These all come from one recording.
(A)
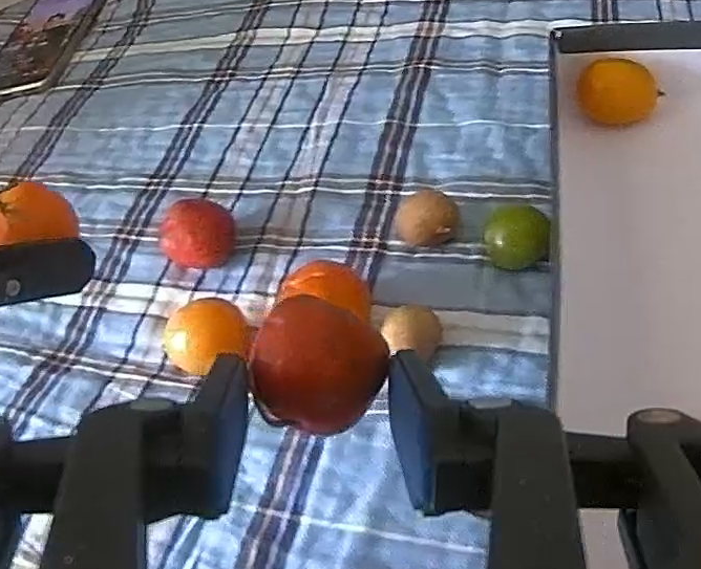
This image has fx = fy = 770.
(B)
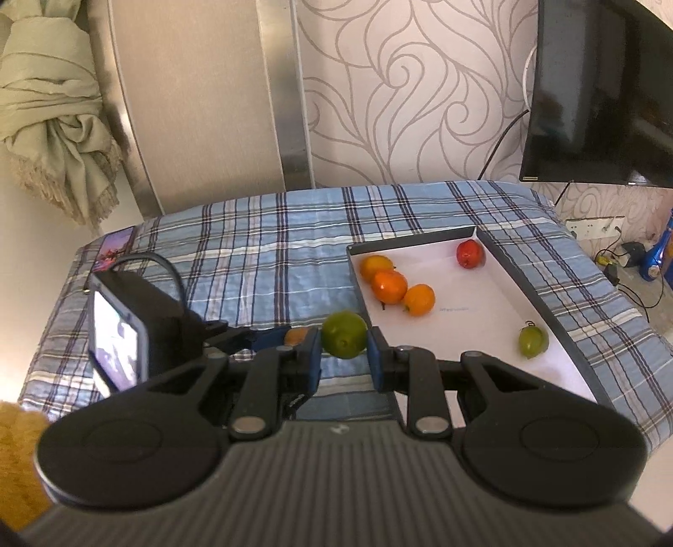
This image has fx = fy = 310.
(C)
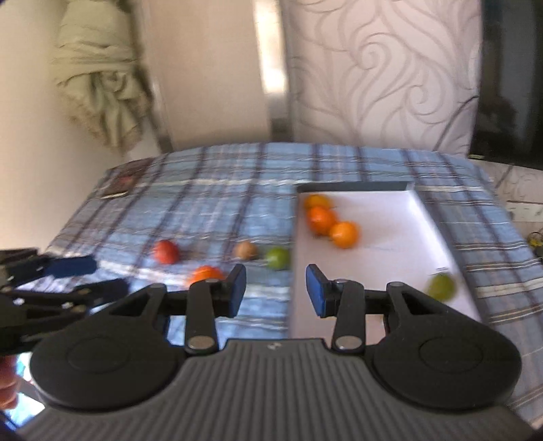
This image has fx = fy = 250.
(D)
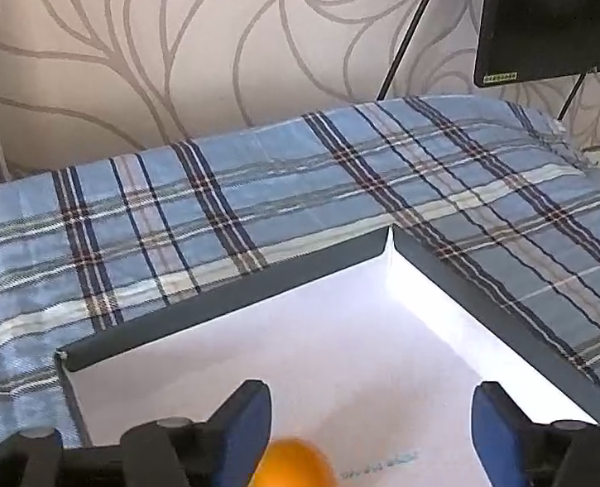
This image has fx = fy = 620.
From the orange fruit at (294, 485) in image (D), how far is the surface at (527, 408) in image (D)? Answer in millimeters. 110 mm
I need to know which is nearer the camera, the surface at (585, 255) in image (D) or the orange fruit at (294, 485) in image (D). the orange fruit at (294, 485) in image (D)
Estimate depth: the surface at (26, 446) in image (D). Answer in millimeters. 91 mm
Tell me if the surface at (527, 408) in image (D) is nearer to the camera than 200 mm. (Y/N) N
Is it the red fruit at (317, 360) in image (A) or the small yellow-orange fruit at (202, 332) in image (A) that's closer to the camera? the red fruit
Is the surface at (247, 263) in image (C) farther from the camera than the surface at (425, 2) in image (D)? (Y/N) N
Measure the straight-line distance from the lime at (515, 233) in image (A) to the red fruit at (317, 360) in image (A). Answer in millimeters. 181 mm
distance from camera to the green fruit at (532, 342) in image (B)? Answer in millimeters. 249 mm
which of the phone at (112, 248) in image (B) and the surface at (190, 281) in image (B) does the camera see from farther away the phone at (112, 248) in image (B)
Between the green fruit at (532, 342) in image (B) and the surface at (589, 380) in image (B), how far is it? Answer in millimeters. 72 mm
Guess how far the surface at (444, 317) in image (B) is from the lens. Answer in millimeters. 314 mm
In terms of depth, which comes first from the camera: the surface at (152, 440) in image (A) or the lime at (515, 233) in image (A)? the surface at (152, 440) in image (A)
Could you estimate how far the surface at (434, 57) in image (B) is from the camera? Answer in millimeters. 498 mm
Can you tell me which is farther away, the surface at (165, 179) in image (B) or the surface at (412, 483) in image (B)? the surface at (165, 179) in image (B)
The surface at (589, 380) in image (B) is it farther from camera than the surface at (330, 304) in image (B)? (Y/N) N
